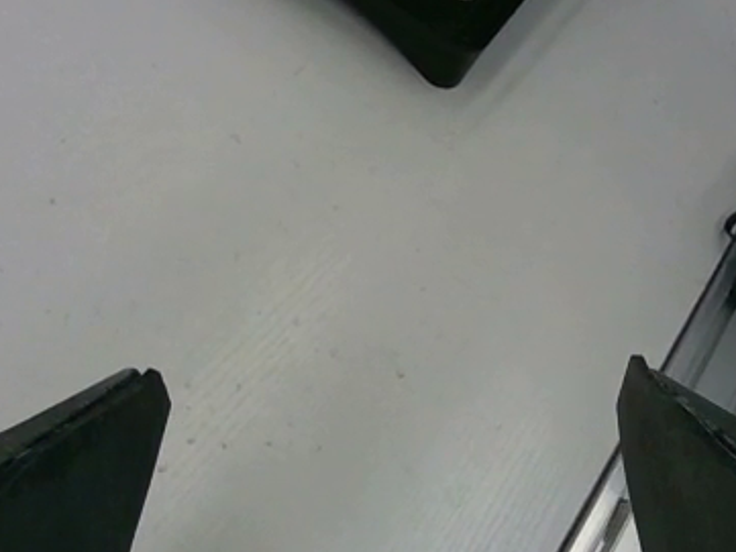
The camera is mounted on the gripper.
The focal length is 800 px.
Compute the depth of point (421, 481) in camera coordinates. Measure in cm. 38.8
Compute the depth of point (730, 443) in camera coordinates. Measure in cm. 10.1
Compute the depth of point (196, 210) in camera coordinates. Measure in cm. 42.6
